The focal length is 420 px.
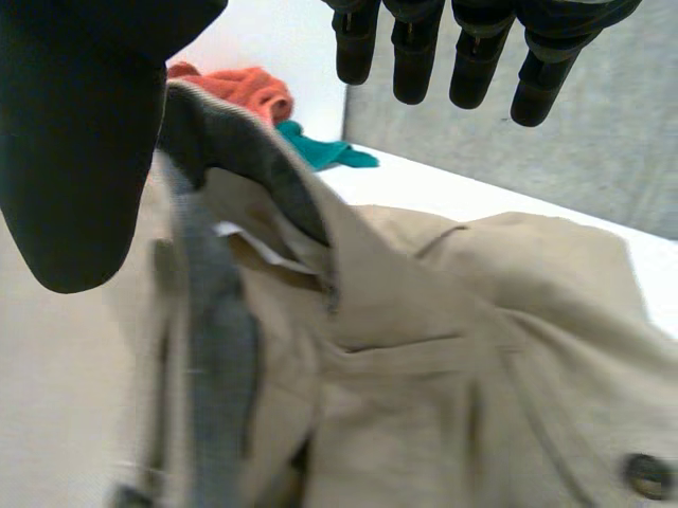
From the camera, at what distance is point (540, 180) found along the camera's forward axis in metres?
0.597

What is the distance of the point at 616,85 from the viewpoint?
50.4 centimetres

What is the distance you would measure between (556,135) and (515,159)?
6.6cm

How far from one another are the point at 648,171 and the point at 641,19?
173mm

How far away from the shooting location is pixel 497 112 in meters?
0.630

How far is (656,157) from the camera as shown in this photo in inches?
19.19

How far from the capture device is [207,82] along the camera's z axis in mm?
595

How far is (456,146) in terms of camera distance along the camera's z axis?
0.698 m

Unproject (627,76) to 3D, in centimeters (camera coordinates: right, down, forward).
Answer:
(34.9, -20.7, 49.2)

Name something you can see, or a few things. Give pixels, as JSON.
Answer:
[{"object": "button", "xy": [644, 470]}]

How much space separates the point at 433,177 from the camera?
67.3cm

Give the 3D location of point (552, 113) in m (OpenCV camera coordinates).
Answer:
(0.297, -0.187, 0.567)

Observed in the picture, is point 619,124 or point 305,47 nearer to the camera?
point 619,124

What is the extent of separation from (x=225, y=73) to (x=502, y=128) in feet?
1.400

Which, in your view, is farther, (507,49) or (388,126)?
(388,126)

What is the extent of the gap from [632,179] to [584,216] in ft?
0.226

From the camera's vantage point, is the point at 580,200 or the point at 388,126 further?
the point at 388,126

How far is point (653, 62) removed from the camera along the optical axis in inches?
18.59
